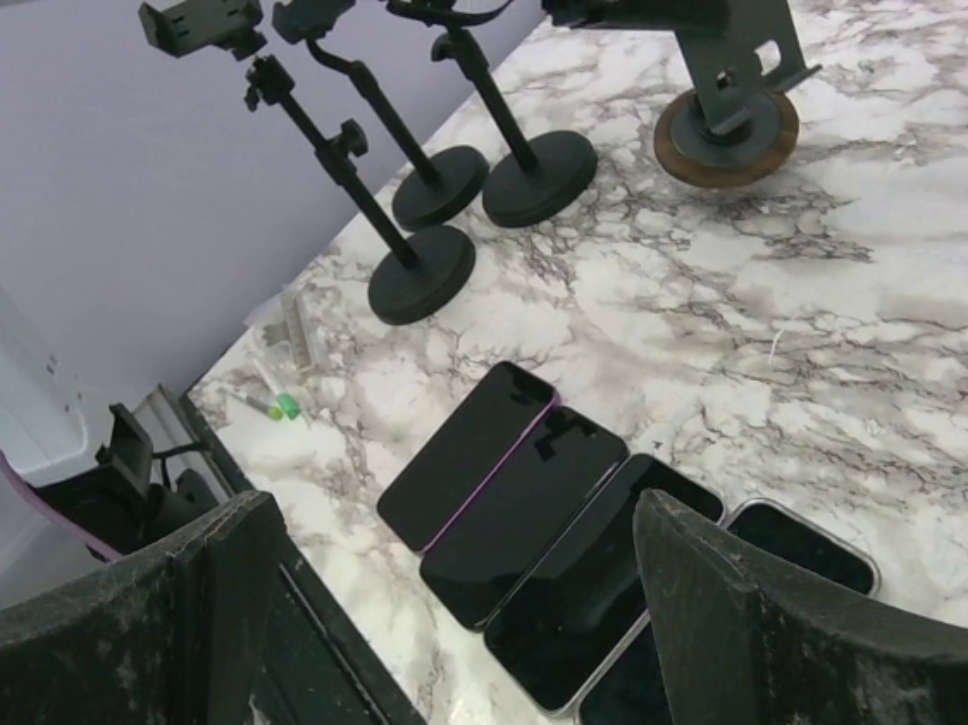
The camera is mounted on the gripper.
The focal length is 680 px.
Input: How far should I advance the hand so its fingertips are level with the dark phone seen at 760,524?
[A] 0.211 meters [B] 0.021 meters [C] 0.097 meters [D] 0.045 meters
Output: C
